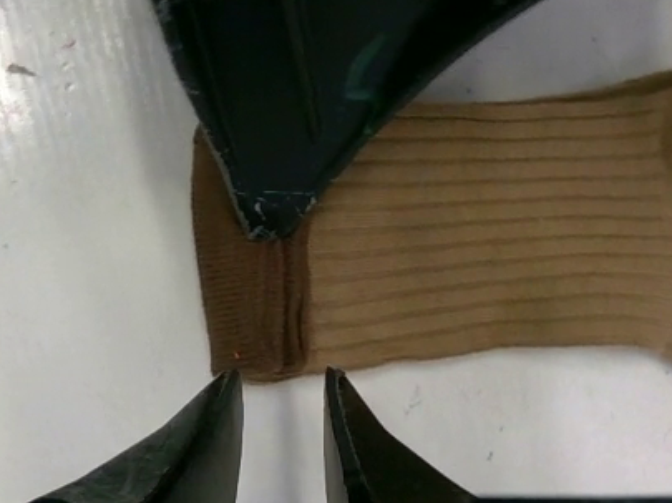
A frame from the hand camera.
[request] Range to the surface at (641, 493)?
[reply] 22.9 cm
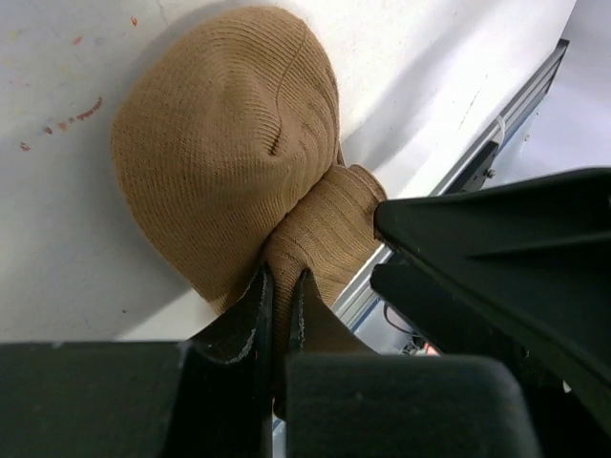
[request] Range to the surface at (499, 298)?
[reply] 11.0 cm
